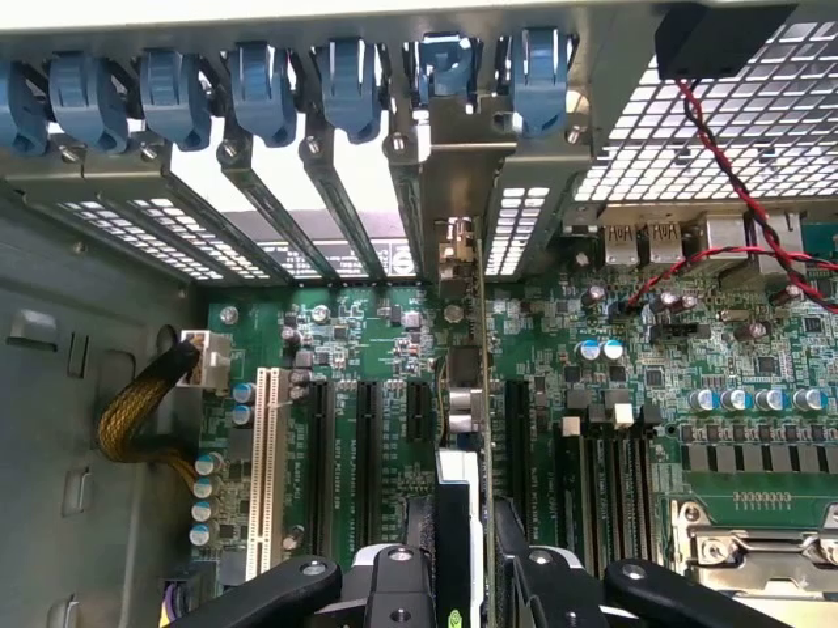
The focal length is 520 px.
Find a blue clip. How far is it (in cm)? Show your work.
Location: (263, 92)
Opposite edges: (253, 42), (271, 146)
Size in pixels = √((271 − 253)² + (146 − 42)²) = 106 px
Physical size ≈ 2.2 cm
Depth = focal length × physical size / size in pixels = 520 × 2.2 / 106 = 10.8 cm
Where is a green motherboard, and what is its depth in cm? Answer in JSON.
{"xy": [733, 340], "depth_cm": 21.5}
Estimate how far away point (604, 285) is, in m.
0.22
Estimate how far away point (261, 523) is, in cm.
20.1
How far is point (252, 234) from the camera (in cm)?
17.3
